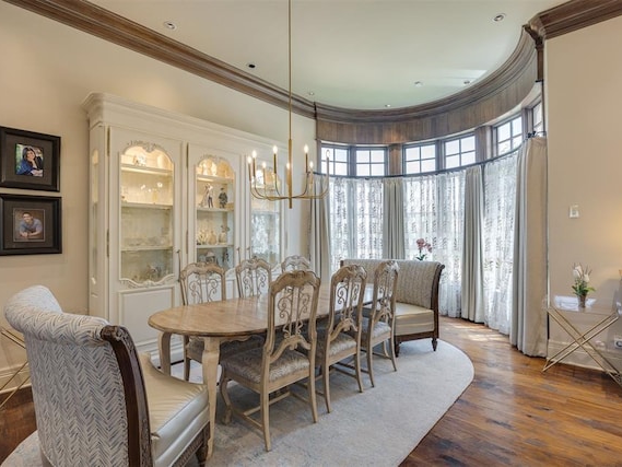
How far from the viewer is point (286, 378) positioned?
219cm

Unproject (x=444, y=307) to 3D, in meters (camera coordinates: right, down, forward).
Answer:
(2.16, 1.20, 5.37)

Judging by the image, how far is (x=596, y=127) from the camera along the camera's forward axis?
3.08 metres

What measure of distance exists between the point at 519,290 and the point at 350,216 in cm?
287

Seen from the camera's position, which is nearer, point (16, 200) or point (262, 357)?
point (262, 357)

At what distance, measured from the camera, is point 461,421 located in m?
2.32

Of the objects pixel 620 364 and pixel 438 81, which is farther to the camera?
pixel 438 81

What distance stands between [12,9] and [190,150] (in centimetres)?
171

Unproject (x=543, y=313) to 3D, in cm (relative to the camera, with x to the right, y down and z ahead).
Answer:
(243, 83, 343)

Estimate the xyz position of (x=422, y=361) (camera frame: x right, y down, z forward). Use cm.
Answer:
(114, 131, 341)

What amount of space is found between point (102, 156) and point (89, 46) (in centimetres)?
112

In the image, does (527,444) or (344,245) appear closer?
(527,444)

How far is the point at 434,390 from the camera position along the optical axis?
2.77 metres

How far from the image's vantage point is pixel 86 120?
3.23m

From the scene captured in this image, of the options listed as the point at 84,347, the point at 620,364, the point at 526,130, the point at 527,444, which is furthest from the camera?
the point at 526,130

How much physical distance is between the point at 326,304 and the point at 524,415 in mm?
1625

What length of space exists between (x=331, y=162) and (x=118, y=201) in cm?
358

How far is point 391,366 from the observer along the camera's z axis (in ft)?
10.8

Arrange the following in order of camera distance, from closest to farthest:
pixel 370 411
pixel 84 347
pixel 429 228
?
pixel 84 347, pixel 370 411, pixel 429 228

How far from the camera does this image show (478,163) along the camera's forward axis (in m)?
4.83

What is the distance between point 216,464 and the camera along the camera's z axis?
6.35 ft

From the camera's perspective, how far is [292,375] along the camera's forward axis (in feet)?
7.27

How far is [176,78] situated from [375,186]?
3.43 metres
